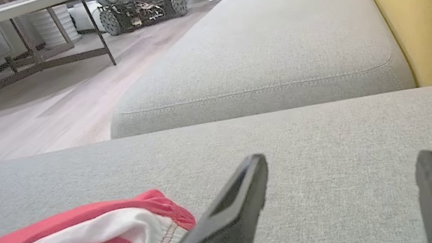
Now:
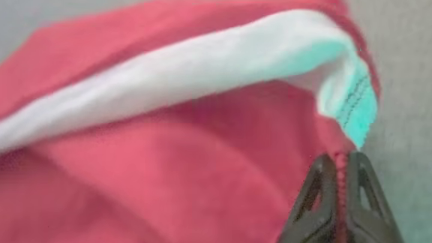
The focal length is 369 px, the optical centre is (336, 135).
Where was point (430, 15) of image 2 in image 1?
out of view
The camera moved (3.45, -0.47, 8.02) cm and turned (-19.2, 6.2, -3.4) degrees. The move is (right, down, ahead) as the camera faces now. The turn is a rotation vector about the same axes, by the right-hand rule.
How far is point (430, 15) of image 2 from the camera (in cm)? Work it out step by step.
Same point in image 1: out of view, so can't triangulate
Depth ≈ 21.4 cm
